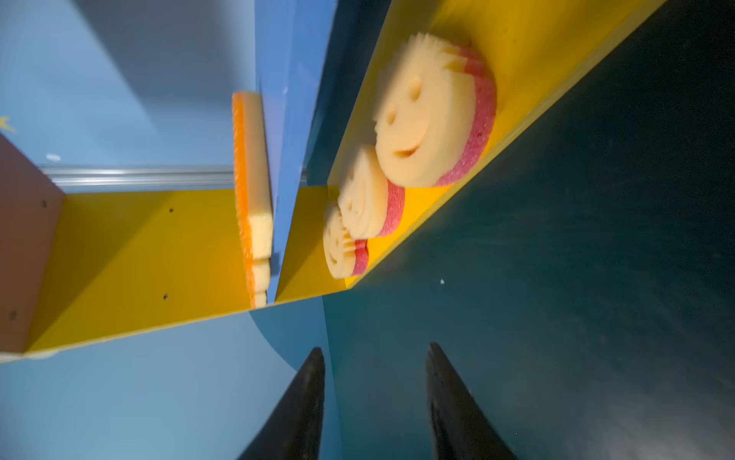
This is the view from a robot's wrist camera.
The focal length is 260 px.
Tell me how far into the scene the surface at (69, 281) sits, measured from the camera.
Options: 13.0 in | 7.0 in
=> 13.0 in
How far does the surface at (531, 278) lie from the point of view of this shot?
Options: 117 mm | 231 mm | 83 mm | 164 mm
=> 164 mm
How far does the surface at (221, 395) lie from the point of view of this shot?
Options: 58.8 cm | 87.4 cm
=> 58.8 cm
